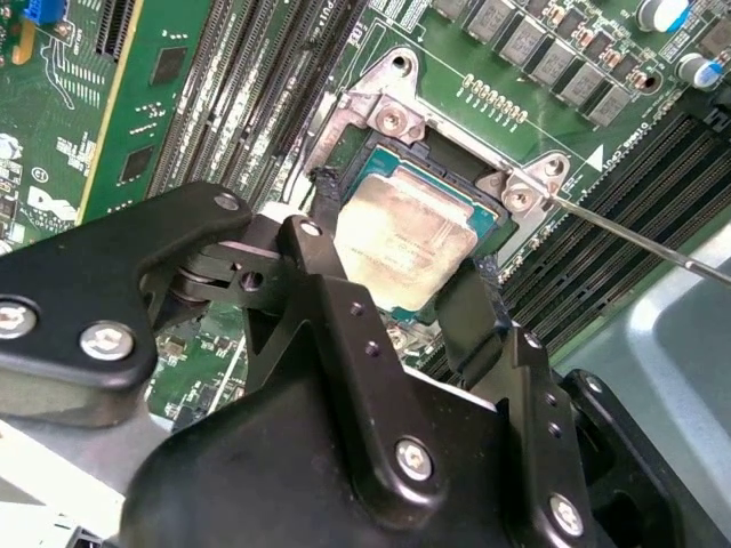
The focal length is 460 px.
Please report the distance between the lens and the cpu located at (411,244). ~14.6 centimetres
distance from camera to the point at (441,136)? ~13.3 centimetres
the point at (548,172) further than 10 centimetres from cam yes
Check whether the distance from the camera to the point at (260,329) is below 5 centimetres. no
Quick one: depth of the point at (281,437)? ~6.2 centimetres
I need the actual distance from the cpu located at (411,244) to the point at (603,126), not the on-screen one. ~6.4 centimetres
